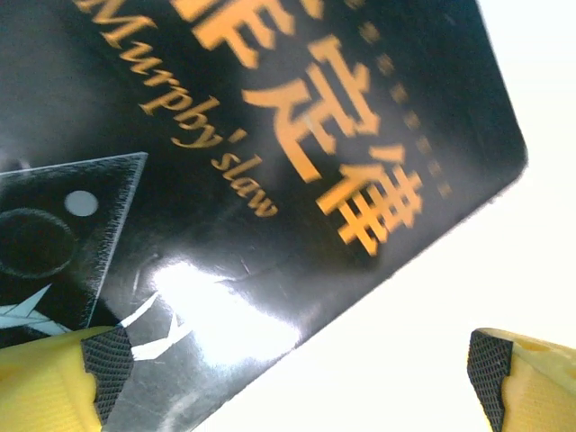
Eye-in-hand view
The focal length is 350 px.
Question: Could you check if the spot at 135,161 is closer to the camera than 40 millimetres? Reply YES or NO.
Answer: NO

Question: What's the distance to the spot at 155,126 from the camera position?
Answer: approximately 8.5 centimetres

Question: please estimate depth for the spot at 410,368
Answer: approximately 15.3 centimetres

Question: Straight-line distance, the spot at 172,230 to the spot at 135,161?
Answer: approximately 2.0 centimetres

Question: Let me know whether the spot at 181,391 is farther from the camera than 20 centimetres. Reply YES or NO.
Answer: NO

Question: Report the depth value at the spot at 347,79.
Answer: approximately 9.6 centimetres

